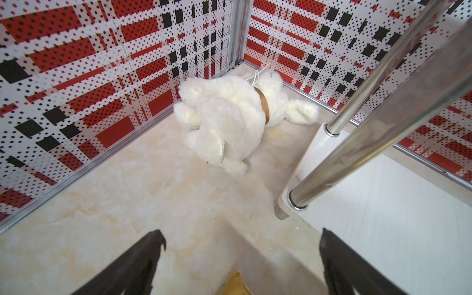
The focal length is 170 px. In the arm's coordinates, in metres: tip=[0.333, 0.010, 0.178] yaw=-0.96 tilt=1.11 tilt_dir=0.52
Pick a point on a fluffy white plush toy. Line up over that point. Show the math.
Fluffy white plush toy: pixel (222, 107)
Where the gripper would land: (216, 260)
Gap right in the image ~ -0.013 m, after correcting for the viewing angle (in raw pixels, the point is right of the landing spot)
Gap up in the image ~ 0.164 m
Image right, in the arm's axes = (cos(yaw), sin(yaw)) = (cos(-0.96), sin(-0.96)) = (0.574, -0.819)
Image up, in the arm's axes = (-sin(yaw), cos(yaw)) = (0.819, 0.574)
Move = gap right * image right + gap up * image up = -0.013 * (0.574, -0.819) + 0.164 * (0.819, 0.574) = (0.127, 0.105) m
New position = tip + move = (0.333, 0.010) + (0.127, 0.105) = (0.460, 0.115) m
Length of the move = sqrt(0.127**2 + 0.105**2) = 0.165 m
Lined up before the move (within 0.02 m)? 0.165 >= 0.02, so no
